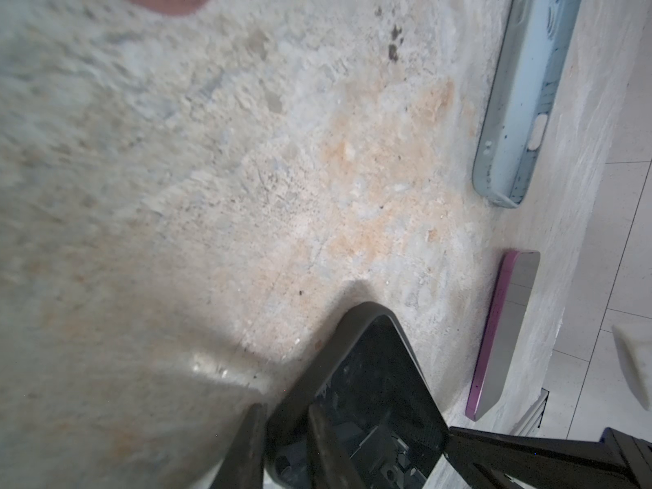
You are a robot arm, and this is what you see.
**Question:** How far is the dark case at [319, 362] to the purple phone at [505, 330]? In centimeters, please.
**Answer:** My estimate is 23.3cm.

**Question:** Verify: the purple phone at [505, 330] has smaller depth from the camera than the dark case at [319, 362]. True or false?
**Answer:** False

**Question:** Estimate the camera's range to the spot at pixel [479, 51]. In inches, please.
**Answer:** Depth: 6.2in.

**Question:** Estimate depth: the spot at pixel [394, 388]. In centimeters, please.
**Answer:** Approximately 13.5cm.

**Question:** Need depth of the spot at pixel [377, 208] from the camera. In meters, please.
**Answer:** Close to 0.120m.

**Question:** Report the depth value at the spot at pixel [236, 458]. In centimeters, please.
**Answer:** The camera is 6.2cm from the spot at pixel [236, 458].

